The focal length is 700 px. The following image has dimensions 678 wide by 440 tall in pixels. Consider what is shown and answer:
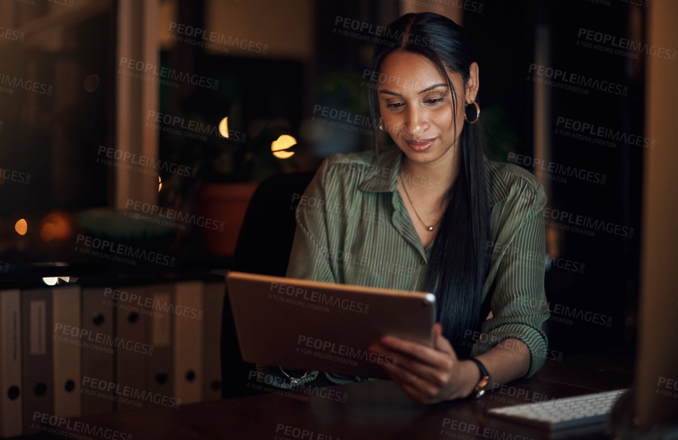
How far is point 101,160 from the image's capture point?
243 centimetres

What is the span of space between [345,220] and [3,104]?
1256 mm

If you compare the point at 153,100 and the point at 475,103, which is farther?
the point at 153,100

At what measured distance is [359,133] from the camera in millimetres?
3045

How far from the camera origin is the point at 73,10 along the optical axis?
7.79 feet

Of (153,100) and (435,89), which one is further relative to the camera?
(153,100)

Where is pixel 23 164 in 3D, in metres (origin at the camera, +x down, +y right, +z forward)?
(-0.18, -1.01, 2.26)

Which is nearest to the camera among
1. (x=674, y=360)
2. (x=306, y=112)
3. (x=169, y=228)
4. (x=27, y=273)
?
(x=674, y=360)

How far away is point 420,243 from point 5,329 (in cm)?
108

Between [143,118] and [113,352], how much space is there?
0.89 m

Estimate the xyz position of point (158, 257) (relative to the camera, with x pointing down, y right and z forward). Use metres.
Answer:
(0.12, -0.59, 2.32)

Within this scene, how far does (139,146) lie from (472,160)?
130cm

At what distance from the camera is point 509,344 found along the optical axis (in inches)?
54.3

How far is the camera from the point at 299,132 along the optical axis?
9.38 feet

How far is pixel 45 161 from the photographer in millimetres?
2303

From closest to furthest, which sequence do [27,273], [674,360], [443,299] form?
[674,360], [443,299], [27,273]

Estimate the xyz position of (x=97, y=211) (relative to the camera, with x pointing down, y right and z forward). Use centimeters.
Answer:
(-3, -79, 230)

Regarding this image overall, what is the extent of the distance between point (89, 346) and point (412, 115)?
1.09m

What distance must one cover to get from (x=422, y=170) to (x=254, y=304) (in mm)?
778

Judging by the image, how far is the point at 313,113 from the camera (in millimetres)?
2906

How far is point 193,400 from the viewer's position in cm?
216

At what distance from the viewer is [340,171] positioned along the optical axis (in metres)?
1.74

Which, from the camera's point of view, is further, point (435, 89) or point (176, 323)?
point (176, 323)
